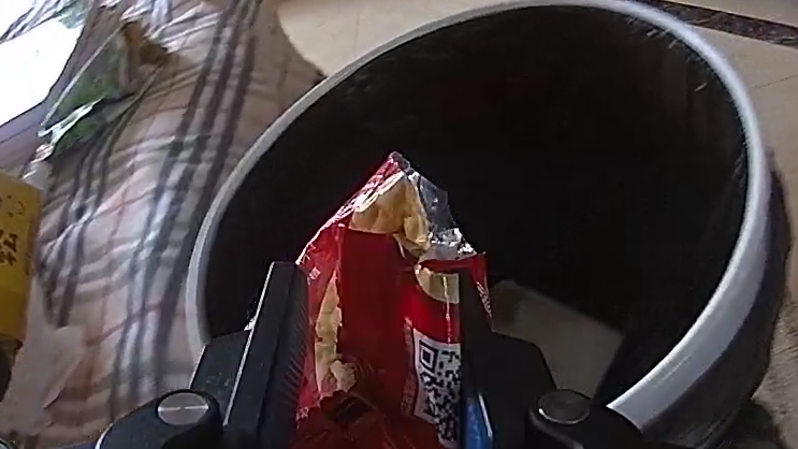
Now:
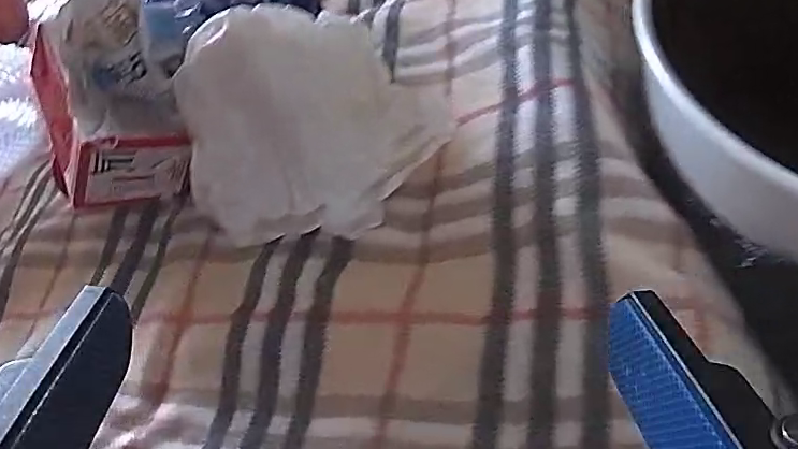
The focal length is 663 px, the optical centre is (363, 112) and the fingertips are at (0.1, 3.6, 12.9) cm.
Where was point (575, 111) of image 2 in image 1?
[156, 333]
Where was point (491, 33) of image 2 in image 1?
[130, 255]
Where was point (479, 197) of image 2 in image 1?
[103, 402]
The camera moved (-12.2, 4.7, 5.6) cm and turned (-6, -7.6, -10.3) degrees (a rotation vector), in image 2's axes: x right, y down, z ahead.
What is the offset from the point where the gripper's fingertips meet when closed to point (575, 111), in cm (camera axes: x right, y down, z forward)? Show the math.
Match in image 1: (156, 333)
Lens distortion: too large to triangulate
Depth by eye: about 19.5 cm
Right of the camera: about 6.5 cm
Down from the camera: about 0.0 cm
Offset = (right, down, depth) - fingertips = (6.5, 0.0, 19.5) - (0.1, 3.6, 12.9) = (6.4, -3.6, 6.6) cm
Between the fingers? no
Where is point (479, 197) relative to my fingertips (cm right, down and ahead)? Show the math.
Match in image 1: (103, 402)
Lens distortion: too large to triangulate
Depth by eye: about 19.6 cm
Right of the camera = (x - centre x) * depth / focal length = (479 - 363) * 19.6 / 663 = 3.4 cm
Down from the camera = (y - centre y) * depth / focal length = (197 - 112) * 19.6 / 663 = 2.5 cm
Offset = (right, down, depth) - fingertips = (3.4, 2.5, 19.6) - (0.1, 3.6, 12.9) = (3.3, -1.1, 6.7) cm
Between the fingers? no
